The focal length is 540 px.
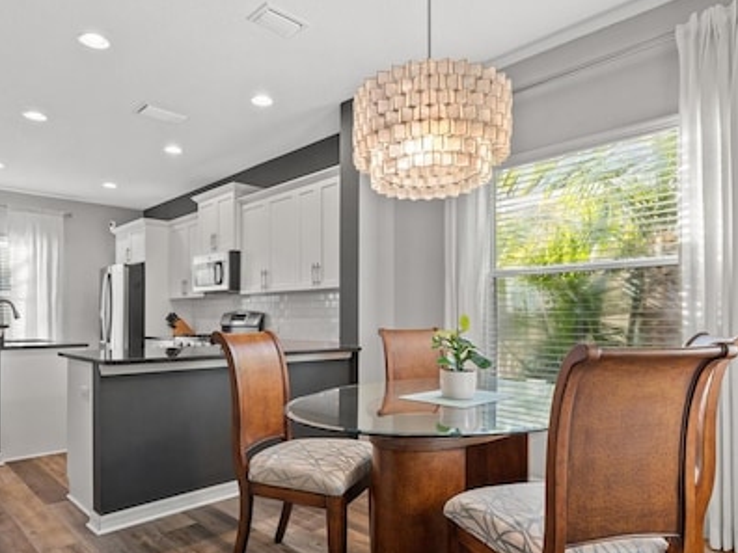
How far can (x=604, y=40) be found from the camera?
3158mm

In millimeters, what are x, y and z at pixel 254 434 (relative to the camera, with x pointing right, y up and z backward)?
(-490, -676, -2209)

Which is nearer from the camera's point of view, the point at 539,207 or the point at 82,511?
the point at 82,511

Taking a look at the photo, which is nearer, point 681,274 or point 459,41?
point 681,274

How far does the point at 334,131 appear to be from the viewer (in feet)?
15.5

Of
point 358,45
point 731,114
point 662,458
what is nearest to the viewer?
point 662,458

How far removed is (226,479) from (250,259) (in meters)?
2.61

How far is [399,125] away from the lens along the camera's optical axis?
203cm

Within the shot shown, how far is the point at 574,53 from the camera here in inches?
129

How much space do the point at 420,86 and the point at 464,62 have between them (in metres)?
0.22

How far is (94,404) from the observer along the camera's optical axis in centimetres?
265

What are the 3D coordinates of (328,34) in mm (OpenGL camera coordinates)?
(-239, 1371, -3173)

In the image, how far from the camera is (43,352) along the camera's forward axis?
13.0 ft

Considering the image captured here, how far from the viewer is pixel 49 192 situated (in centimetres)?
670

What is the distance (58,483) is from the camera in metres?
3.25

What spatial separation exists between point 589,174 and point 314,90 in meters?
1.94

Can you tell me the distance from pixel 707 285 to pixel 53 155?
548cm

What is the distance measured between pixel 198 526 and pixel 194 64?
9.10 feet

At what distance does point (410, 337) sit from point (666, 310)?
4.38 ft

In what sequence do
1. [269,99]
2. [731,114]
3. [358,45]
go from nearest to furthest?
[731,114], [358,45], [269,99]

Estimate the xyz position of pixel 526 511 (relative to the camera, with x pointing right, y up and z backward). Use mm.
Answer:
(439, -662, -1487)

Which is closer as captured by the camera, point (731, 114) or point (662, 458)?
point (662, 458)

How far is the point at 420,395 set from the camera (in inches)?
87.2
